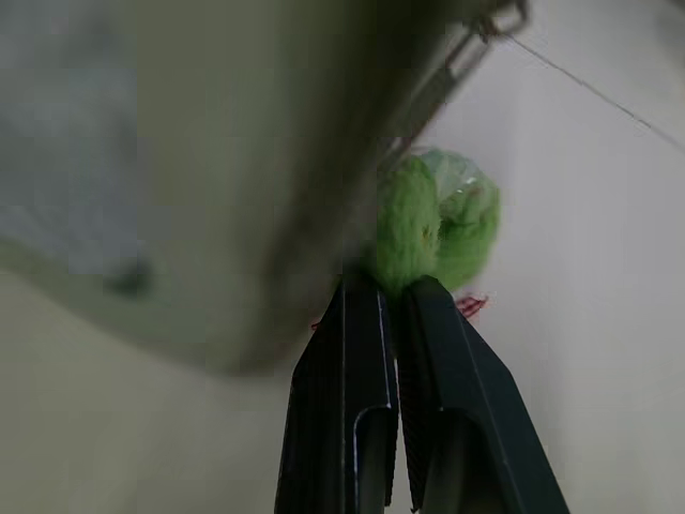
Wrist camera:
Prompt: What's the depth to the spot at pixel (409, 199) in mm?
Response: 83 mm

Prompt: Could you estimate how far the green plush keychain at pixel (432, 227) is from the camera in mm?
Response: 86 mm

Prompt: How far are the spot at pixel (377, 265) and the green plush keychain at pixel (432, 227) from each other in mm?
Response: 15 mm

